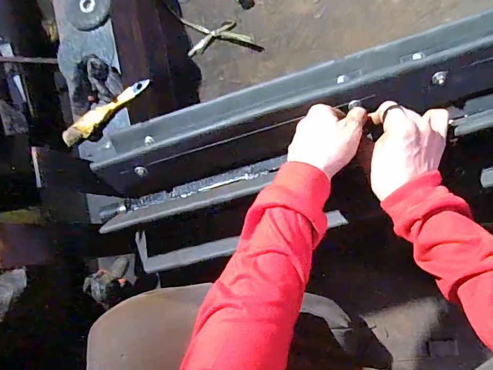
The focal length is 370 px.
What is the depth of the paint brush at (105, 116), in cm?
59.3
